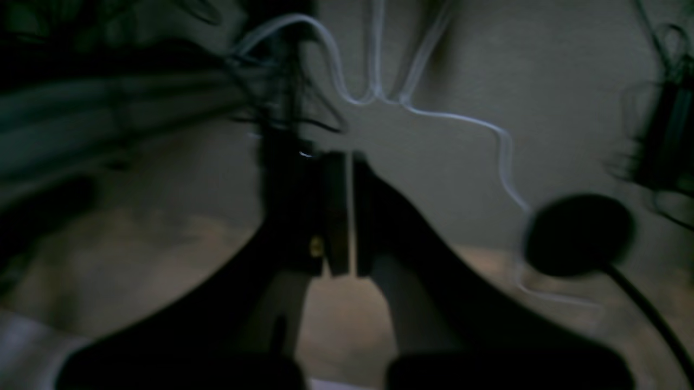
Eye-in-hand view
Which is closer: pixel (517,76), pixel (679,274)?
pixel (517,76)

Say which is nearer to the lens: pixel (470,92) or pixel (545,286).
pixel (470,92)

Pixel (470,92) and pixel (517,76): distance?
2 inches

